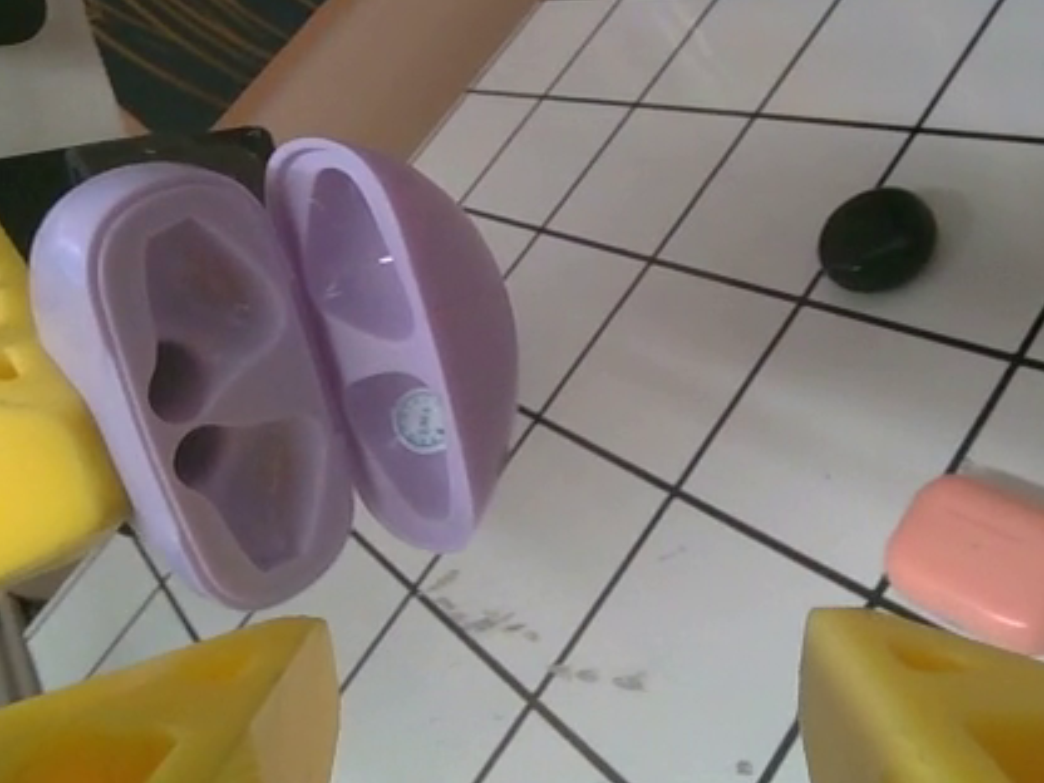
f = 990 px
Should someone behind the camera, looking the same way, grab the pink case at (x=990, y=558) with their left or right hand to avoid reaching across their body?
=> right
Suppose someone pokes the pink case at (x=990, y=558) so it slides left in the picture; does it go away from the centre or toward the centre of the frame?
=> toward the centre
